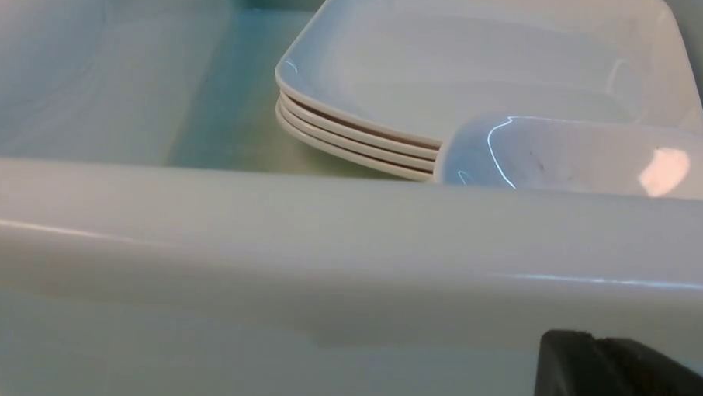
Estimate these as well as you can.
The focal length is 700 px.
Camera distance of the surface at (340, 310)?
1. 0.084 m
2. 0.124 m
2
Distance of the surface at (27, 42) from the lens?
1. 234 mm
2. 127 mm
1
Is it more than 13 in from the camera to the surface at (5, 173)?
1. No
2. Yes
1
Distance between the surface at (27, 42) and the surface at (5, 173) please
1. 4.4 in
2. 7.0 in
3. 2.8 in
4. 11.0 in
1
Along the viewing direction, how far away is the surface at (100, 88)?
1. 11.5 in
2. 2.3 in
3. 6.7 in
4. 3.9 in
1
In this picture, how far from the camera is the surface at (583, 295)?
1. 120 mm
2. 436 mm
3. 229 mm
1
